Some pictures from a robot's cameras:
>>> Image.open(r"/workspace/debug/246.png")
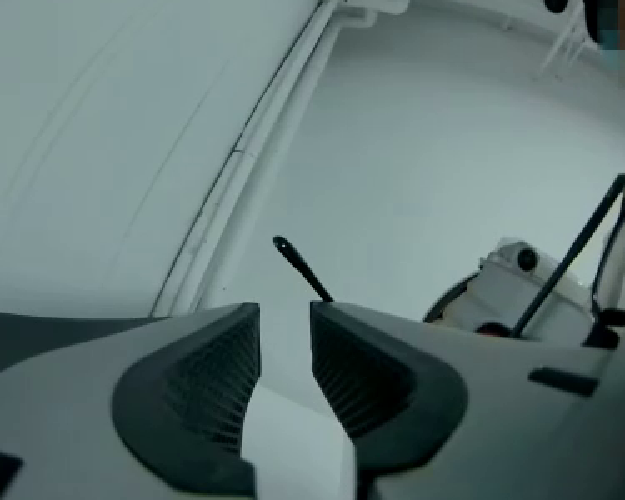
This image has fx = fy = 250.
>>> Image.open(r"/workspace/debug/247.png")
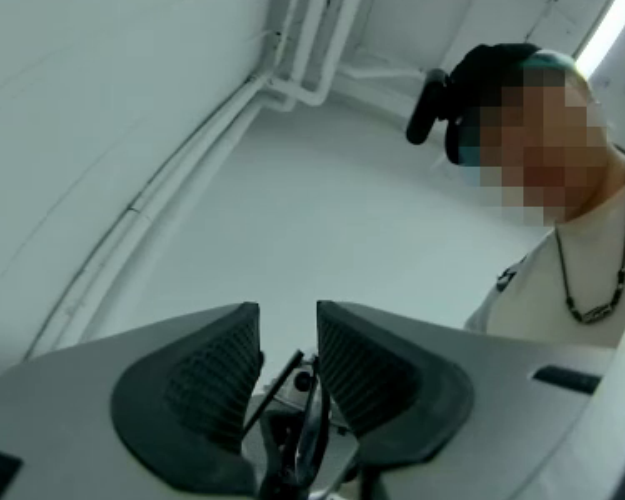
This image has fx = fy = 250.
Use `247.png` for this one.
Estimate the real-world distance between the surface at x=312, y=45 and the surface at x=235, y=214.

About 1069 mm apart.

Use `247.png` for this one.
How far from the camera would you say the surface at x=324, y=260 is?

That's 1146 mm.

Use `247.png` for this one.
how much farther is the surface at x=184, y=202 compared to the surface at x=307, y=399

My estimate is 763 mm.

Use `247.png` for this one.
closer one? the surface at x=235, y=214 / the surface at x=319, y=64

The surface at x=235, y=214 is nearer.

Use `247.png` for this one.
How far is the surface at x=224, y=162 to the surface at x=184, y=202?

I get 359 mm.

